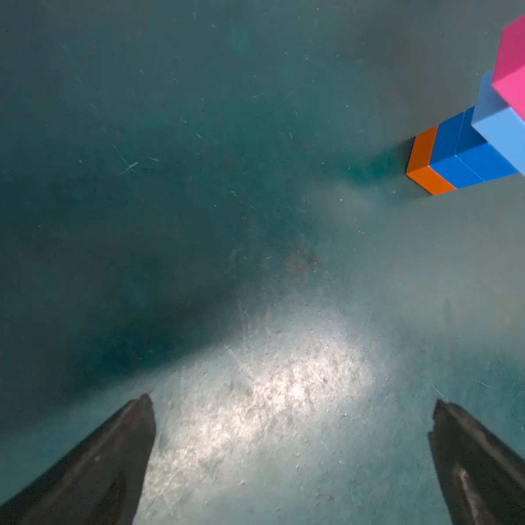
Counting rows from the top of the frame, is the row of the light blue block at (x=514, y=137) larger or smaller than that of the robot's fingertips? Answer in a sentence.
The row number is smaller for the light blue block at (x=514, y=137).
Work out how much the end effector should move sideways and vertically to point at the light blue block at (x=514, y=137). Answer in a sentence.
I'd say 10.8 centimetres right and 7.2 centimetres up.
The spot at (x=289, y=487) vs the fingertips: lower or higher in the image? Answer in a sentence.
In the image, the spot at (x=289, y=487) appears lower than the fingertips.
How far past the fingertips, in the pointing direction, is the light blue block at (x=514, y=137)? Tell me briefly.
Approximately 9.1 centimetres.
